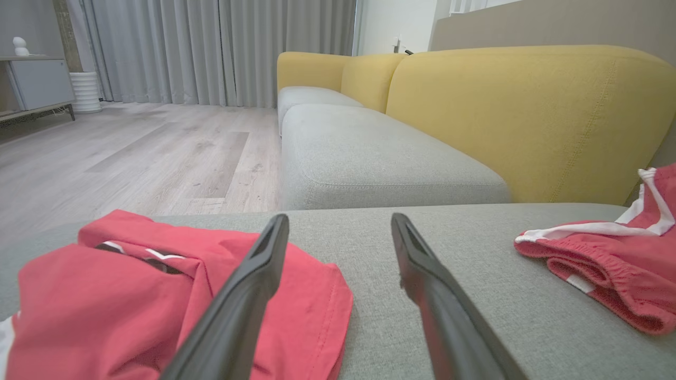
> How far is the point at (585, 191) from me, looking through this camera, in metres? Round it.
0.61
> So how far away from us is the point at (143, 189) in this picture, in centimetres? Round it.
112
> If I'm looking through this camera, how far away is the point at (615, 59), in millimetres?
515
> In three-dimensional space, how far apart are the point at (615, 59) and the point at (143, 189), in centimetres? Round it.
159
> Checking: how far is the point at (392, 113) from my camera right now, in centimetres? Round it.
145
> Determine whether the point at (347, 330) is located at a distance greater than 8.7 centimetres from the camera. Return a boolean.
True
